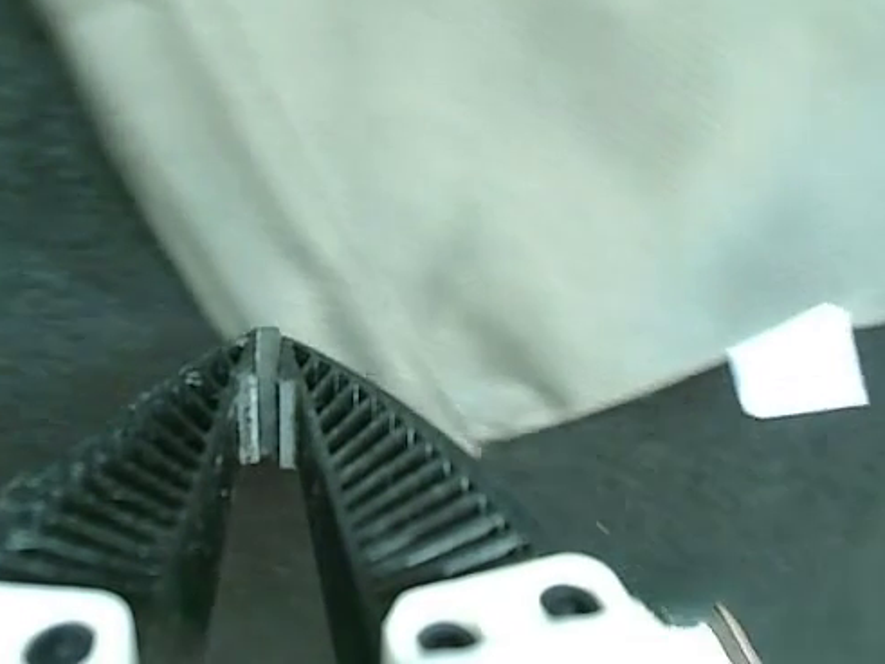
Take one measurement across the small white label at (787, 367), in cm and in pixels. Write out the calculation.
True size ≈ 2.4 cm
Edge pixels: (734, 379), (857, 352)
Size in pixels = √((857 - 734)² + (379 - 352)²) = 126 px
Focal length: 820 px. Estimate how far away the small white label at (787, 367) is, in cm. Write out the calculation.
Distance from the camera = focal length × true size / size in pixels = 820 × 2.4 / 126 = 15.6 cm
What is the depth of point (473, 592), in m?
0.077
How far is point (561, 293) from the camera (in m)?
0.159
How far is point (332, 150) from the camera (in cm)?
14.5
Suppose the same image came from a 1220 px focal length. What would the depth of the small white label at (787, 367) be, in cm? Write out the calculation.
Distance from the camera = focal length × true size / size in pixels = 1220 × 2.4 / 126 = 23.2 cm
